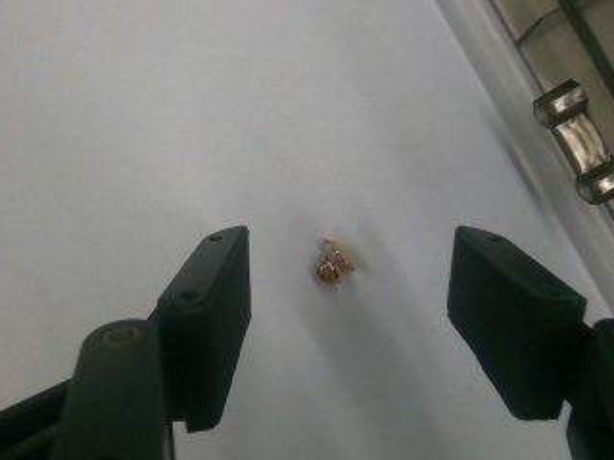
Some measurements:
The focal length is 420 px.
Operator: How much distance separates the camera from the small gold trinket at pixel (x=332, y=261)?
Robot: Depth: 12.9 centimetres.
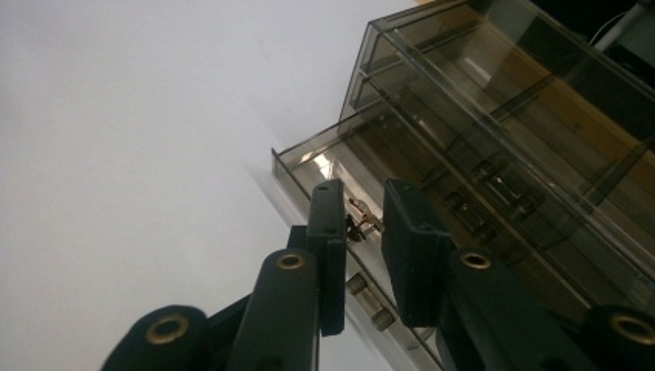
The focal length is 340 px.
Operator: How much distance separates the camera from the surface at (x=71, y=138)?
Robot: Depth: 23.6 centimetres.
